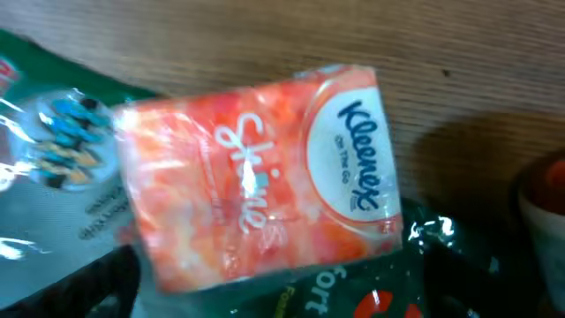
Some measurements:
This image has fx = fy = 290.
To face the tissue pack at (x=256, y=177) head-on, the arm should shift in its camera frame up.
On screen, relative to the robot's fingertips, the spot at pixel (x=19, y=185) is higher.
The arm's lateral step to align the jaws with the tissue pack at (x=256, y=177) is 7 mm to the left.
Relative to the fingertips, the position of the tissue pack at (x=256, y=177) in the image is higher.
